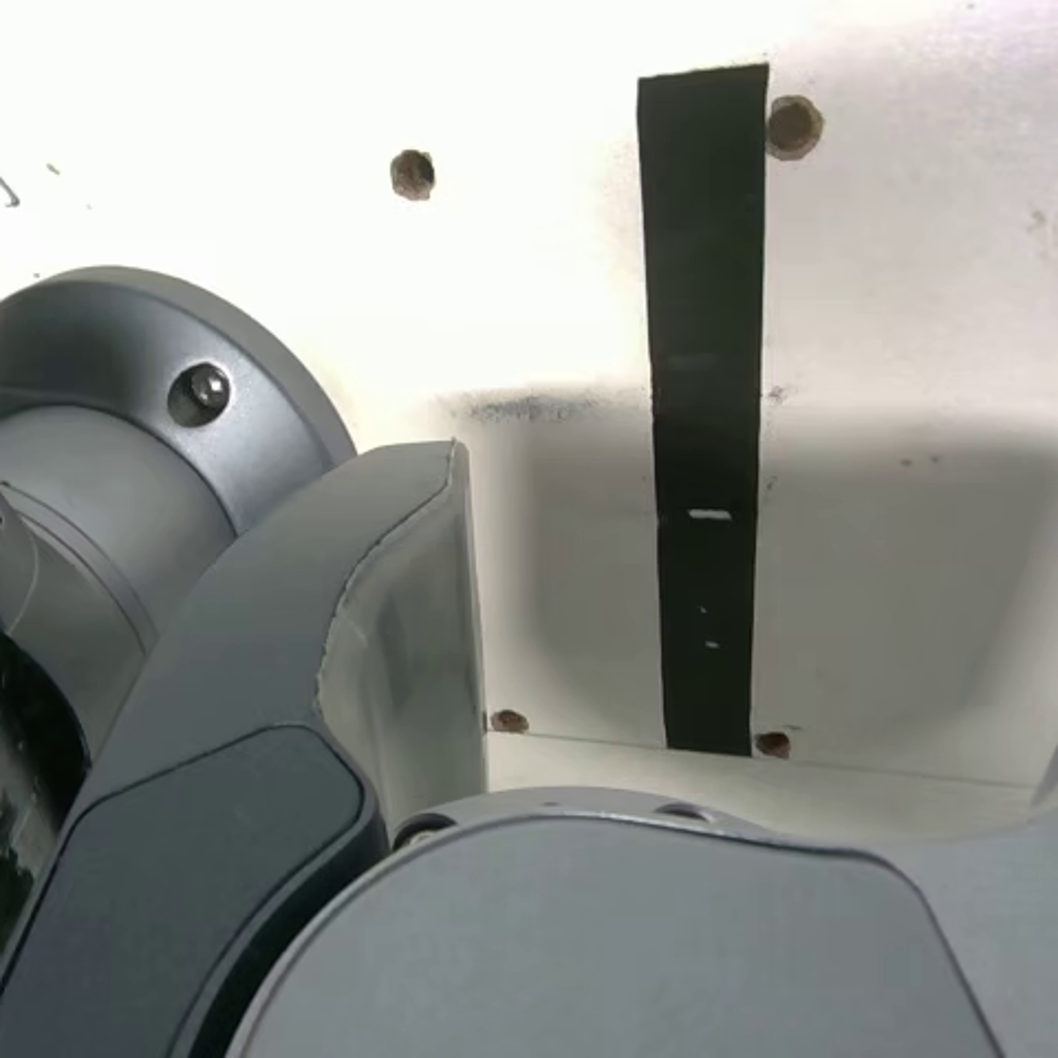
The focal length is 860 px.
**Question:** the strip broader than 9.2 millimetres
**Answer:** Yes.

